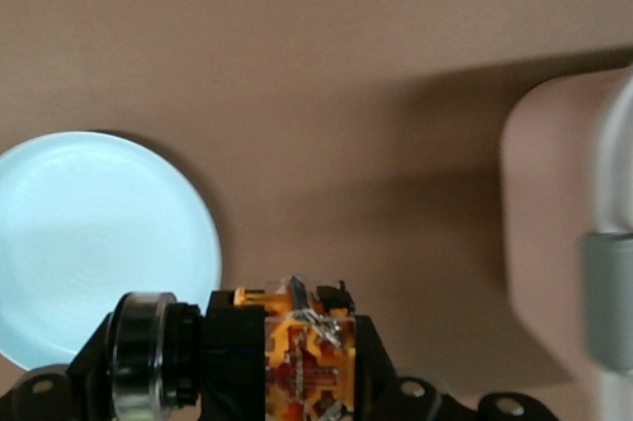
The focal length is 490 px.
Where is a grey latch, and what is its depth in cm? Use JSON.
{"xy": [627, 266], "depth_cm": 21.1}
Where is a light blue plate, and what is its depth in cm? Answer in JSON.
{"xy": [78, 220], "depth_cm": 34.7}
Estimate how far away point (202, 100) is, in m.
0.343
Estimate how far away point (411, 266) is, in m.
0.368
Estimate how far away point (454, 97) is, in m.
0.350
